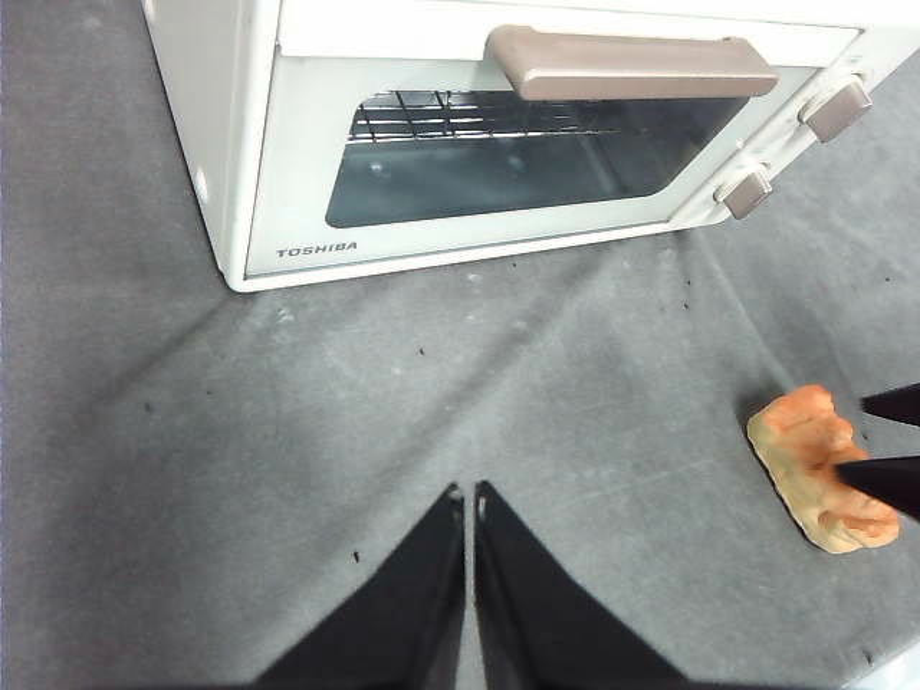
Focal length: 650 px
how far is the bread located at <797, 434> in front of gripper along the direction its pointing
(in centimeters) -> 25.2 centimeters
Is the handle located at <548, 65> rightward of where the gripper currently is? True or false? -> True
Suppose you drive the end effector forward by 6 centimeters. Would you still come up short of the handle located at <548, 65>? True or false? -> True
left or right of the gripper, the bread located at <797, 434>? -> Right
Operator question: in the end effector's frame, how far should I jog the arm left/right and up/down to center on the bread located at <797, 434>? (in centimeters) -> Right 20.5 centimeters and down 12.5 centimeters
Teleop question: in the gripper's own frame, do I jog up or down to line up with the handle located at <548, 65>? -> Up
